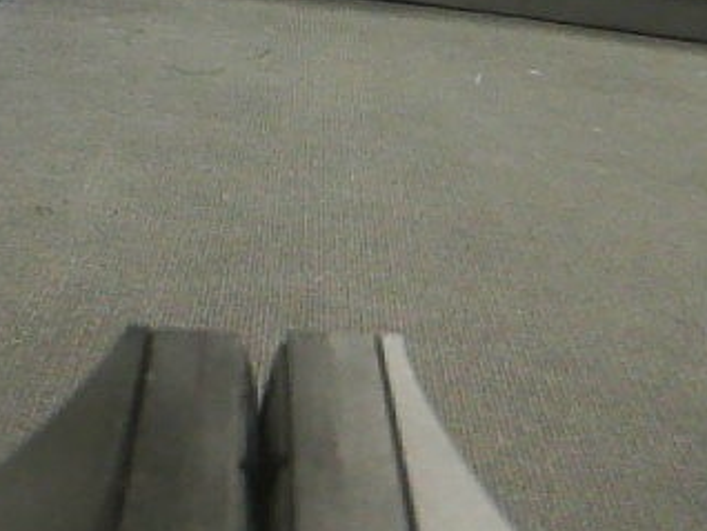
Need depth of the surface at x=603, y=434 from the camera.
The depth is 40.0 centimeters.

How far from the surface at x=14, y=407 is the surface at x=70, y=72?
Just about 38.3 centimeters.

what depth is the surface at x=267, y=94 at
That's 69.6 centimeters.

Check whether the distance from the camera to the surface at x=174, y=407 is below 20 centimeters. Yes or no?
Yes

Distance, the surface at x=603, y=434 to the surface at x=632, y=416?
Roughly 2.0 centimeters in a straight line.

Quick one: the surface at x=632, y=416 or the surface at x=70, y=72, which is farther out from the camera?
It's the surface at x=70, y=72.

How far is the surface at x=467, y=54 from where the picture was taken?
84.6 centimeters, roughly.

